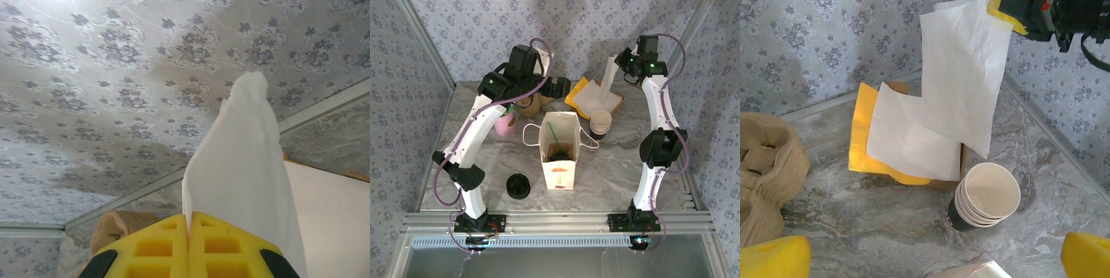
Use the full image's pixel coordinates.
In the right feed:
my fingertips and the brown cardboard carrier @ (755,172): how far apart? Answer in a sentence.
It's 37.3 cm.
